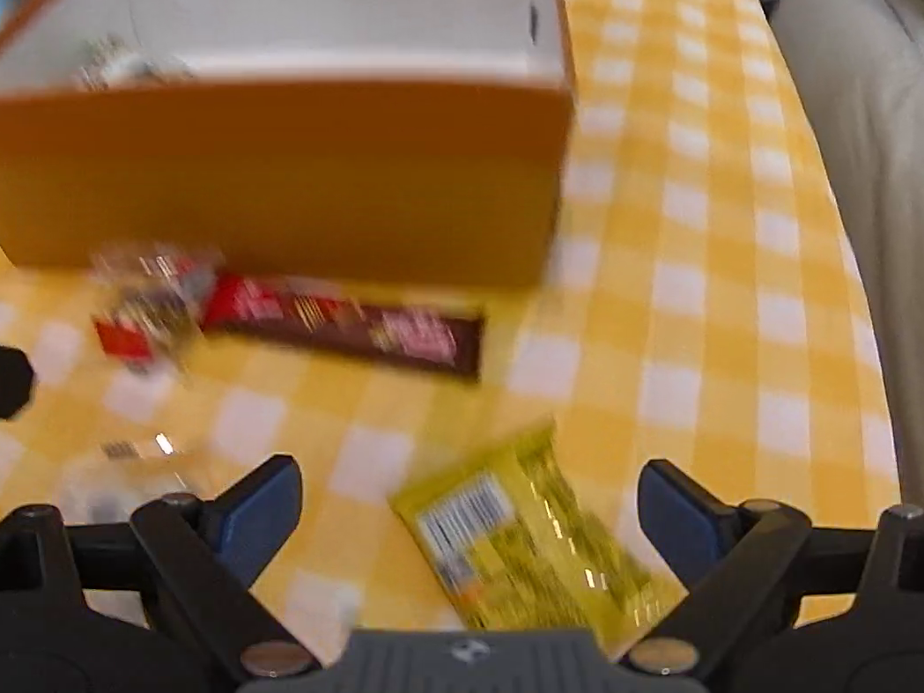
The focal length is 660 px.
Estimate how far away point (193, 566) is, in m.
0.072
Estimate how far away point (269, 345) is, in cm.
28.2
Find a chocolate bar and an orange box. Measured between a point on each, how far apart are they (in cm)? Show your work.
Chocolate bar: pixel (405, 335), depth ≈ 27.3 cm
Orange box: pixel (372, 114), depth ≈ 22.8 cm
Offset across the image ≈ 8.1 cm
Depth offset = 27.3 − 22.8 = 4.5 cm
Total distance = √(offset across the image² + depth offset²) = √(8.1² + 4.5²) = 9.3 cm
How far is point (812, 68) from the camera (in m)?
0.674
